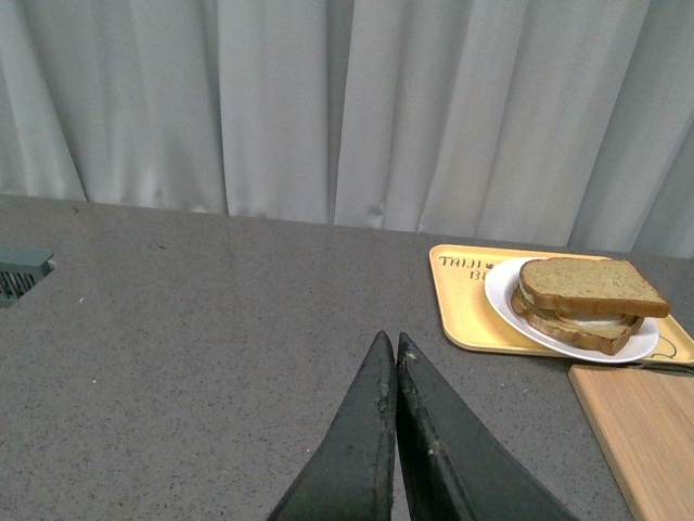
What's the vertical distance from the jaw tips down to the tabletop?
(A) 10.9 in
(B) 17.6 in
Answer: (A) 10.9 in
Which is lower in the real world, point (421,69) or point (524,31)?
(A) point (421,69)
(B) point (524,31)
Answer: (A) point (421,69)
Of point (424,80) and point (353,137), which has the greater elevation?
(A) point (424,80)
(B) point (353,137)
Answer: (A) point (424,80)
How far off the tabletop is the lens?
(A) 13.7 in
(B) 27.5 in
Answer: (A) 13.7 in
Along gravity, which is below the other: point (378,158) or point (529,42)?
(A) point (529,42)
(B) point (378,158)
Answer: (B) point (378,158)
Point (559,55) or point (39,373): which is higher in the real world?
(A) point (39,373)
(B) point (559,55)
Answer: (B) point (559,55)
